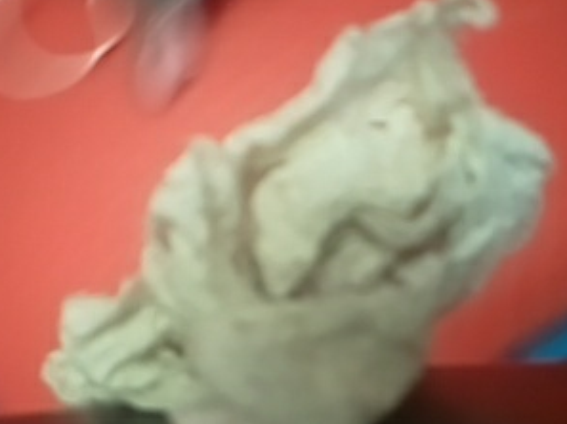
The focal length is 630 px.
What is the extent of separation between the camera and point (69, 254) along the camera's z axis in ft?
0.532

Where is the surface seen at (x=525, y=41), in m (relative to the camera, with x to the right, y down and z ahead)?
(0.064, -0.045, 0.167)

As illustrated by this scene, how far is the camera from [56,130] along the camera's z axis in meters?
0.166

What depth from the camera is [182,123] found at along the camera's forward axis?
0.165m

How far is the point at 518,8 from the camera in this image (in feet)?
0.550

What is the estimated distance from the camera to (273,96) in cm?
16.6

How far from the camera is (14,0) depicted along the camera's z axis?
0.558ft

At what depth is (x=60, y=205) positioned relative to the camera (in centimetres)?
16.4

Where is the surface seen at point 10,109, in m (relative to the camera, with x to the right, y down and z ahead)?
(-0.073, -0.027, 0.167)

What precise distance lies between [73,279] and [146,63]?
2.31 inches

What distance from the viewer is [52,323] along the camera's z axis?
0.525 feet

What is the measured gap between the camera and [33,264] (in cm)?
16.2

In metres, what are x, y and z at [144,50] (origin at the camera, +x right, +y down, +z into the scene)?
(-0.035, -0.041, 0.160)
